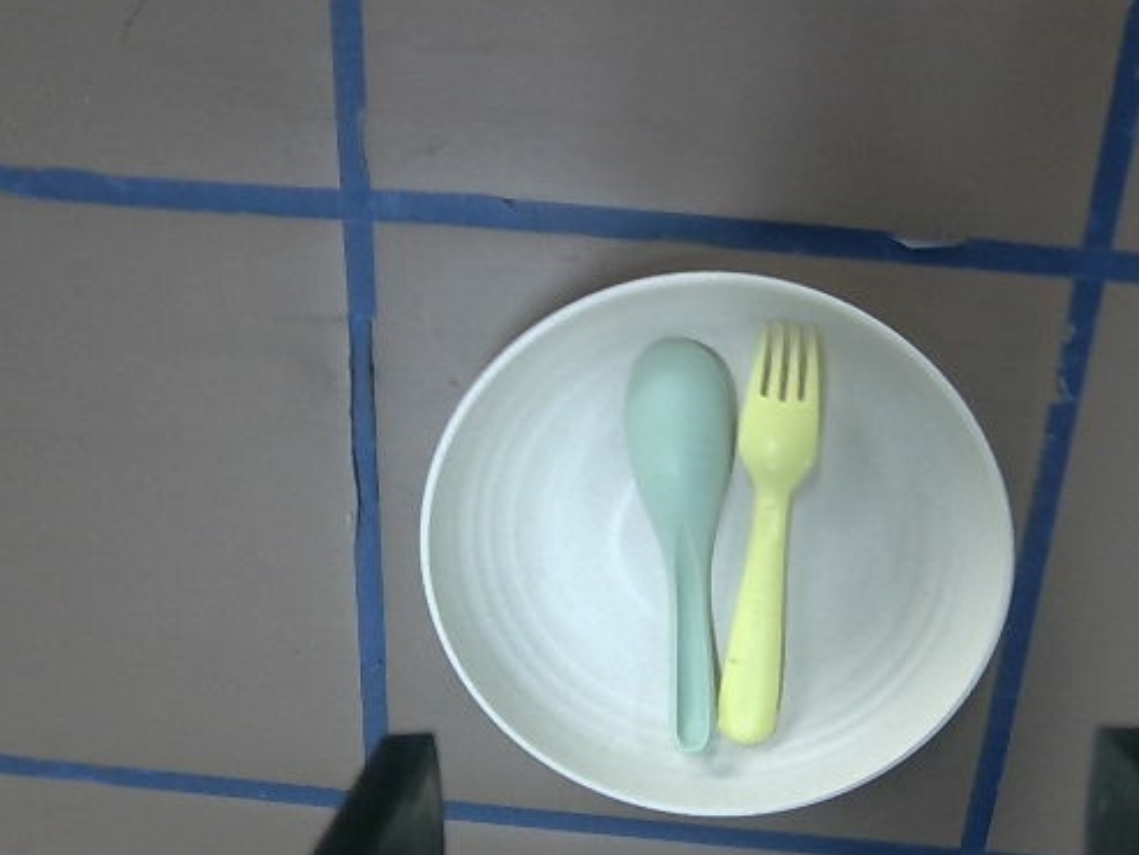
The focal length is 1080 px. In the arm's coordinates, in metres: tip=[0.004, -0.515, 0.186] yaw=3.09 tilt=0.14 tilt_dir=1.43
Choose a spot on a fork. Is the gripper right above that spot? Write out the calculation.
Fork: at (775, 428)
Where the gripper would land: (740, 387)
Offset right in the picture ≈ 0.011 m
Offset up in the picture ≈ -0.010 m
Picture right, in the arm's axes = (cos(yaw), sin(yaw)) = (cos(3.09), sin(3.09)) = (-0.999, 0.052)
Picture up, in the arm's axes = (-sin(yaw), cos(yaw)) = (-0.052, -0.999)
Move = offset right × picture right + offset up × picture up = 0.011 × (-0.999, 0.052) + (-0.010) × (-0.052, -0.999) = (-0.010, 0.011) m
Target = tip + move = (0.004, -0.515) + (-0.010, 0.011) = (-0.006, -0.504) m
Length of the move = √((-0.010)² + 0.011²) = 0.015 m
Lined up (within 0.02 m)? 0.015 < 0.02, so yes
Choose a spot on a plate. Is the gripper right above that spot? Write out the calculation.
Plate: at (539, 560)
Where the gripper would land: (740, 387)
Offset right in the picture ≈ -0.071 m
Offset up in the picture ≈ -0.063 m
Picture right, in the arm's axes = (cos(yaw), sin(yaw)) = (cos(3.09), sin(3.09)) = (-0.999, 0.052)
Picture up, in the arm's axes = (-sin(yaw), cos(yaw)) = (-0.052, -0.999)
Move = offset right × picture right + offset up × picture up = -0.071 × (-0.999, 0.052) + (-0.063) × (-0.052, -0.999) = (0.074, 0.059) m
Target = tip + move = (0.004, -0.515) + (0.074, 0.059) = (0.078, -0.456) m
Length of the move = √(0.074² + 0.059²) = 0.095 m
Lined up (within 0.02 m)? 0.095 ≥ 0.02, so no
